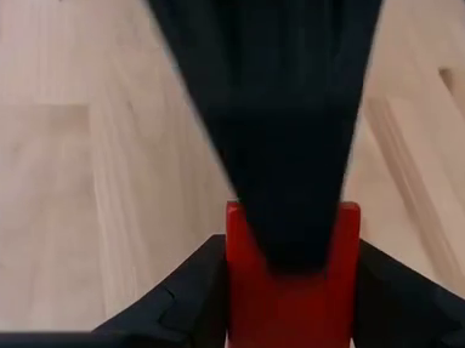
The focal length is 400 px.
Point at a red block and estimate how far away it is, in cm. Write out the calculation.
Position in the image: (290, 309)
Edge pixels: (230, 280), (353, 280)
Size in pixels = 353 - 230 = 123 px
Real size ≈ 2.7 cm
Depth = focal length × real size / size in pixels = 400 × 2.7 / 123 = 8.8 cm
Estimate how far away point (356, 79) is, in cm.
6.4
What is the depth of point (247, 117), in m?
0.067
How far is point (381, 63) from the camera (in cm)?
31.4
